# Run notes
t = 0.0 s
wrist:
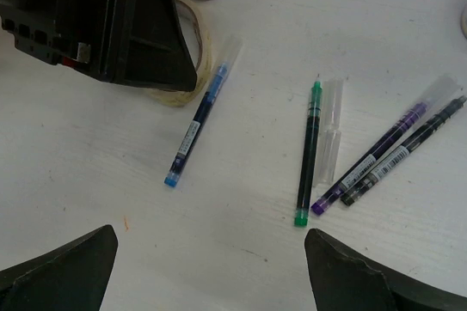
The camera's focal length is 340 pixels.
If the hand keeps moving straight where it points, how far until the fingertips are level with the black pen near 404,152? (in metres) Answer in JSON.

{"value_m": 0.098}

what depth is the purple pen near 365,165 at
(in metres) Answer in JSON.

{"value_m": 0.245}

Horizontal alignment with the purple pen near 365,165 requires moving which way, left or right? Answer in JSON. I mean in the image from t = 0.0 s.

{"value": "right"}

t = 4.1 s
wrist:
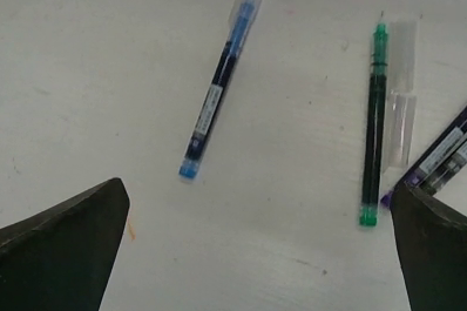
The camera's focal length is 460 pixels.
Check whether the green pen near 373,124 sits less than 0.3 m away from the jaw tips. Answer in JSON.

{"value": true}

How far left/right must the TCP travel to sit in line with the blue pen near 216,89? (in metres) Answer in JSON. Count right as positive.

{"right_m": -0.031}

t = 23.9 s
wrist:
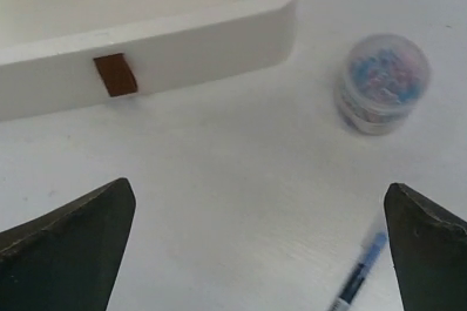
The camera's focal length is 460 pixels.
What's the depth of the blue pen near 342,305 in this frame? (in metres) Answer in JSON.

{"value_m": 0.312}

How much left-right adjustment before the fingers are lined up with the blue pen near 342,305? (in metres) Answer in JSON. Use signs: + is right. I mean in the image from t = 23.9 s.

{"right_m": 0.050}

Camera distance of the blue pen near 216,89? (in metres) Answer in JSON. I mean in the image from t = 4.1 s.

{"value_m": 0.275}

